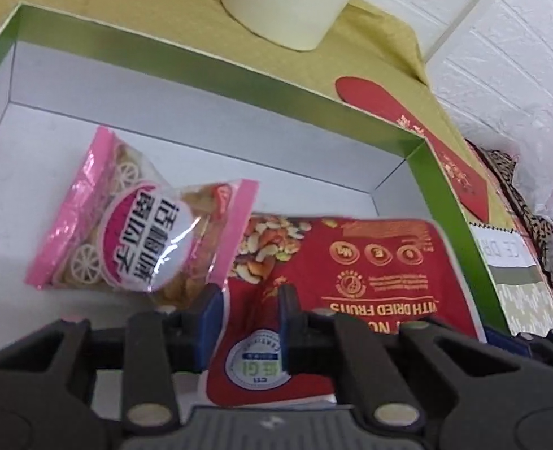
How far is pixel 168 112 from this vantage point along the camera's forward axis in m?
0.232

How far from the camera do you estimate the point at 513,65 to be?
67.8 centimetres

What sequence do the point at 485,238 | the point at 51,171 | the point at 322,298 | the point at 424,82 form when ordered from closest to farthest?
1. the point at 322,298
2. the point at 51,171
3. the point at 485,238
4. the point at 424,82

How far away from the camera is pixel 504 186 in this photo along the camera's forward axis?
2.391ft

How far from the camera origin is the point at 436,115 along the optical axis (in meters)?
0.533

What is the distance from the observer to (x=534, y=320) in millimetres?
361

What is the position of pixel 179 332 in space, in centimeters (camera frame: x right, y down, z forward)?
(-2.4, 2.7, 10.1)

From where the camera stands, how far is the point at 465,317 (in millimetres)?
178

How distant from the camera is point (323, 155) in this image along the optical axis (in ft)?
0.925

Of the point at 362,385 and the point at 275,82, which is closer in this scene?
the point at 362,385

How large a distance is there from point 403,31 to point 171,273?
0.542m

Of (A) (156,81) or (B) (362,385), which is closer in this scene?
(B) (362,385)

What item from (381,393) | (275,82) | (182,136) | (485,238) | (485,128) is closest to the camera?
(381,393)

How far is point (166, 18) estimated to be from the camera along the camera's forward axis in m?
0.351

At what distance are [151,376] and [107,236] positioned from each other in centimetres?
9.8

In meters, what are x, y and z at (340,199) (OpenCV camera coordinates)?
(0.047, -0.018, 0.306)

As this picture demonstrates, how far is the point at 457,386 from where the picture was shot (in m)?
0.068

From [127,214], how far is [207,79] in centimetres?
9.8

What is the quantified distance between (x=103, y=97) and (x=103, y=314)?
120 mm

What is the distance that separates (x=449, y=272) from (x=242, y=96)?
0.484 feet

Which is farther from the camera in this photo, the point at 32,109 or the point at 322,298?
the point at 32,109

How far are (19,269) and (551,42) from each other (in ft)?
2.931

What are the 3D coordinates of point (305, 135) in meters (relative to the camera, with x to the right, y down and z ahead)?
(0.018, -0.057, 0.265)
